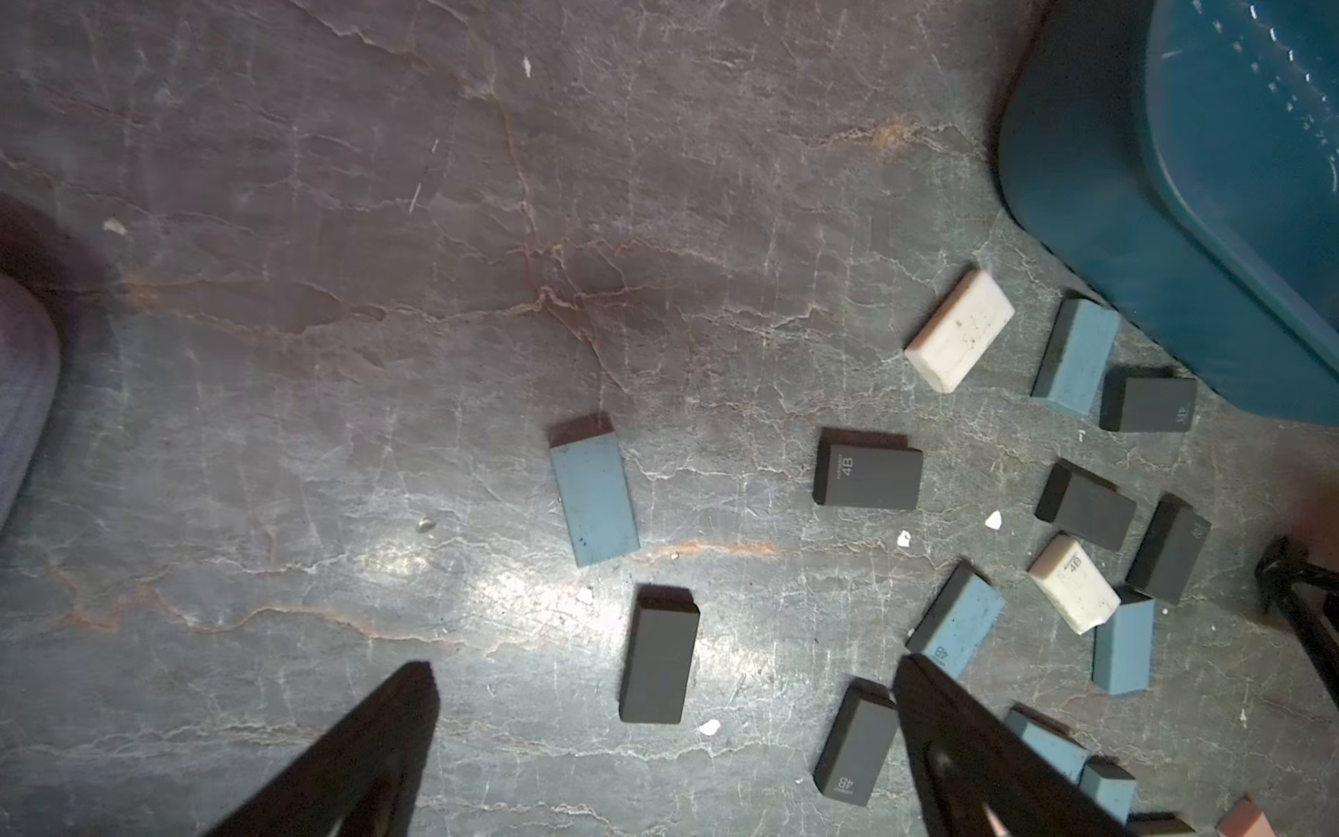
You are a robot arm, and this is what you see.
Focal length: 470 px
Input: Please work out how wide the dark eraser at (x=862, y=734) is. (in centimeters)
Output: 2.7 cm
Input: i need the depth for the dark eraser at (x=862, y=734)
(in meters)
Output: 0.208 m
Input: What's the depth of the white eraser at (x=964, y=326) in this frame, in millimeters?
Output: 197 mm
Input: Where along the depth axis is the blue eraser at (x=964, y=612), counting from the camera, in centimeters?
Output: 21.3 cm
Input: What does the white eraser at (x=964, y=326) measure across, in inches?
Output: 1.1 in
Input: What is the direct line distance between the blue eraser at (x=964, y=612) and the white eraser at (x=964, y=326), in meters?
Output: 0.120 m
